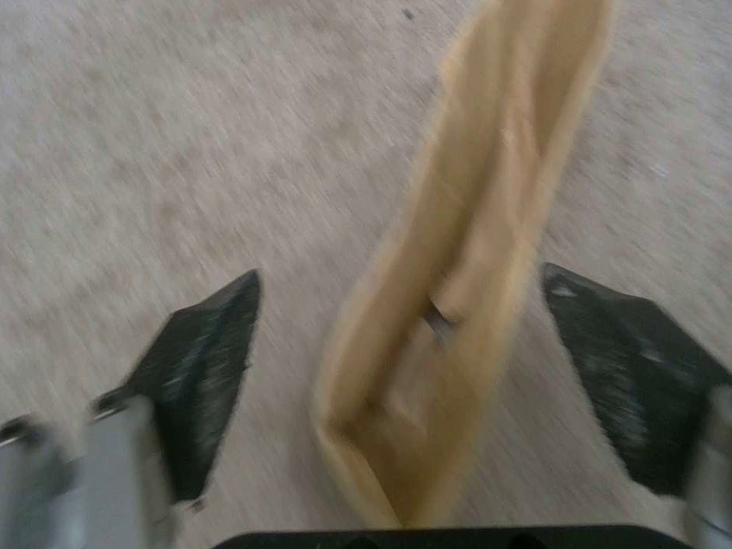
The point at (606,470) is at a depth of 6 in.
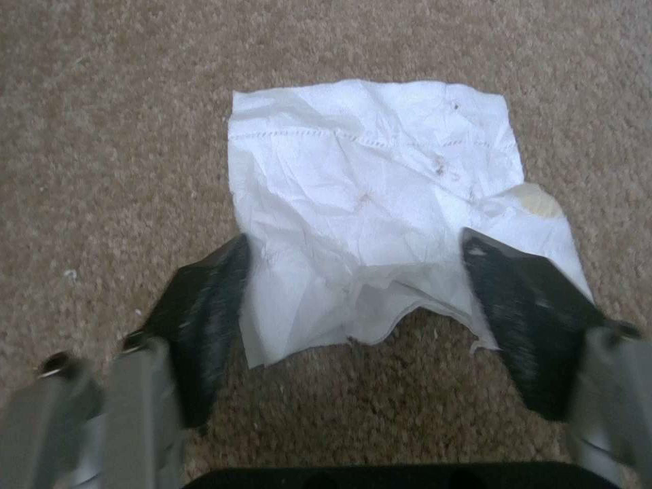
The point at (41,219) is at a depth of 5 in.
